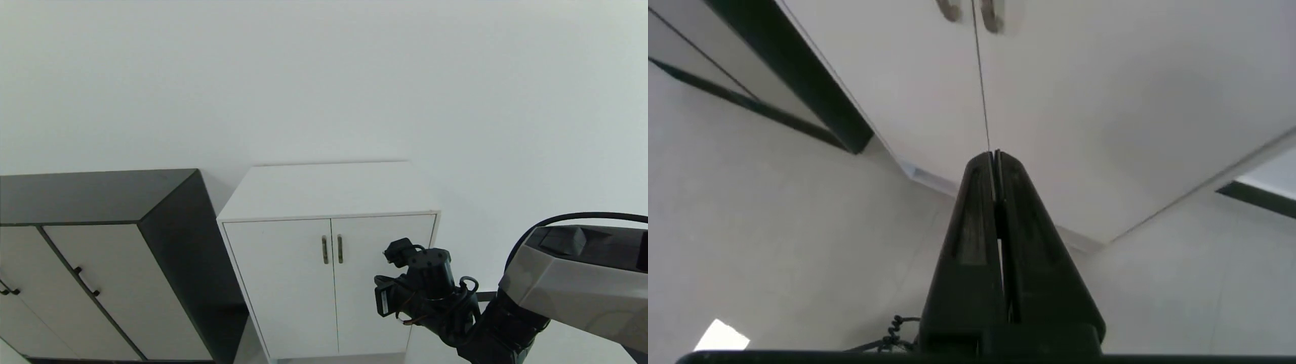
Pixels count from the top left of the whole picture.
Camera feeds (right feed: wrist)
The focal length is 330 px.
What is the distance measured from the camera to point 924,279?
72.7cm

